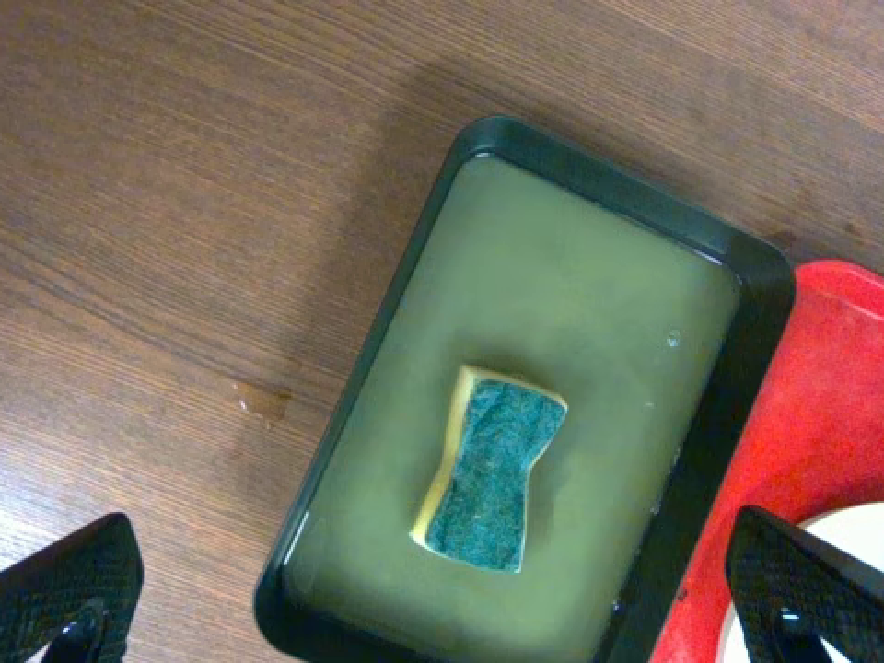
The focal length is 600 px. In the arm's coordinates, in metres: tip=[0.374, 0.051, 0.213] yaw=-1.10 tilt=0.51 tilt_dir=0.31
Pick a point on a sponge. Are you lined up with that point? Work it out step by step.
Sponge: pixel (507, 415)
Where the gripper would land: (396, 417)
Gap right in the image: about 0.053 m
Gap up in the image: about 0.003 m
Image right, in the arm's axes = (cos(yaw), sin(yaw)) = (cos(-1.10), sin(-1.10)) = (0.454, -0.891)
Image up, in the arm's axes = (-sin(yaw), cos(yaw)) = (0.891, 0.454)
Move = gap right * image right + gap up * image up = 0.053 * (0.454, -0.891) + 0.003 * (0.891, 0.454) = (0.027, -0.046) m
New position = tip + move = (0.374, 0.051) + (0.027, -0.046) = (0.401, 0.005) m
Length of the move = sqrt(0.027^2 + (-0.046)^2) = 0.053 m
Lined up (within 0.02 m)? 0.053 >= 0.02, so no
